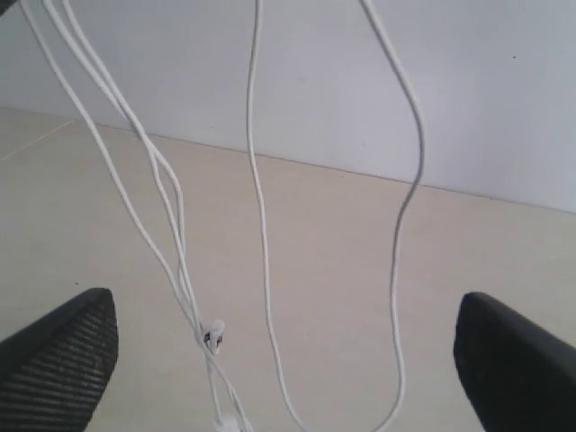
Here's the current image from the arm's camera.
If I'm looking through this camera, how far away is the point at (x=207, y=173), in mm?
Approx. 637 millimeters.
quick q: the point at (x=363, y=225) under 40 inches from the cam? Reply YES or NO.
YES.
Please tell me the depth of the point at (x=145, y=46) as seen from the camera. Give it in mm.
Approx. 659 millimeters.
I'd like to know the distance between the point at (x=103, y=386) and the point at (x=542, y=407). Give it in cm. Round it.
Approx. 9 centimeters.
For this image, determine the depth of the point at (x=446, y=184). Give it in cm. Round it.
Approx. 53 centimeters.
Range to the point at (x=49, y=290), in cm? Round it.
Approx. 48 centimeters.
